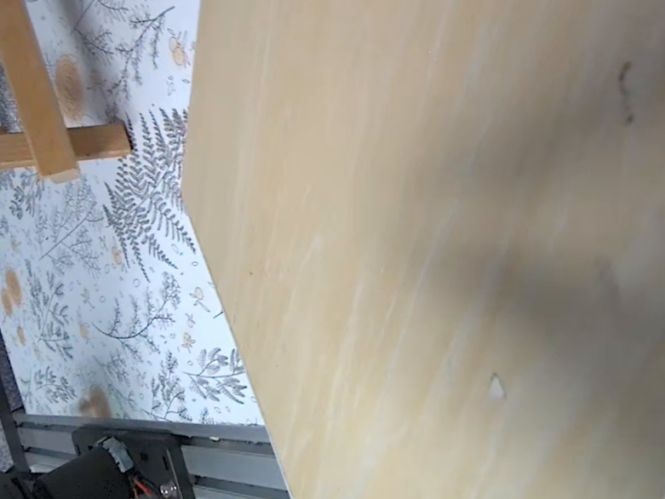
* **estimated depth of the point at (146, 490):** 48.5 centimetres
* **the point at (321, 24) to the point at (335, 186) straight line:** 4.9 centimetres
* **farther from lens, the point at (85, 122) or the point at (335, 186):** The point at (85, 122)
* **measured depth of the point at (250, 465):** 39.5 centimetres
